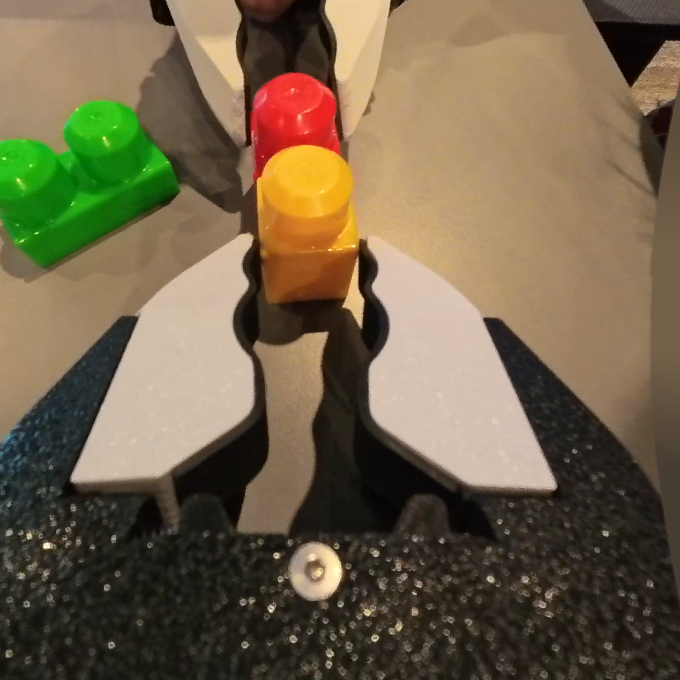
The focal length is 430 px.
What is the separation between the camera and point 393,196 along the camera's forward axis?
18.6 cm

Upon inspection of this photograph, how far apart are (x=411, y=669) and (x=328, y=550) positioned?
0.53 inches

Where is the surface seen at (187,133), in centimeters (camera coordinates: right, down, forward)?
(-7.3, -9.9, 18.6)

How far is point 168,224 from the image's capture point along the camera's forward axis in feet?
0.563

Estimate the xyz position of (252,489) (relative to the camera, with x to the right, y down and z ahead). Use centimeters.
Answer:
(-2.9, 4.6, 14.6)

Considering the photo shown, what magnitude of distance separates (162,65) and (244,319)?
0.187 m

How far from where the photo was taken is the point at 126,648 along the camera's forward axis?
4.8 centimetres

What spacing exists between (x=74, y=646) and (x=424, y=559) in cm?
3.8

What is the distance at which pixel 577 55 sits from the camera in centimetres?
22.4

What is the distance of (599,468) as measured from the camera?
2.83 inches

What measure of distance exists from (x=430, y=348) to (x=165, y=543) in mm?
57

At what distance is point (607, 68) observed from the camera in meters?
0.223

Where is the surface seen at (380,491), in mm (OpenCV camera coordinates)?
(7, 25, 82)

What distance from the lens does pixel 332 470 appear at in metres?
0.150

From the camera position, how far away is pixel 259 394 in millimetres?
78

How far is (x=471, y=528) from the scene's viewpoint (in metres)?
0.071
